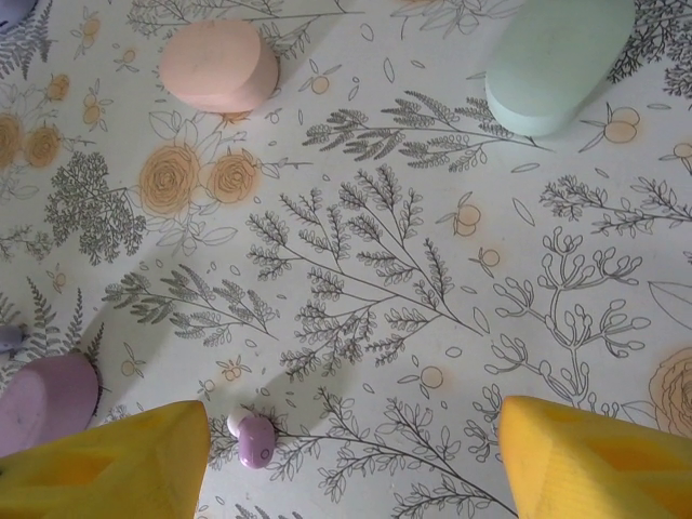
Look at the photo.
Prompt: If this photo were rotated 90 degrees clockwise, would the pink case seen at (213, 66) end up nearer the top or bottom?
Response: Top.

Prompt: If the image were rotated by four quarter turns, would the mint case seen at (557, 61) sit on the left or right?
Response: Right.

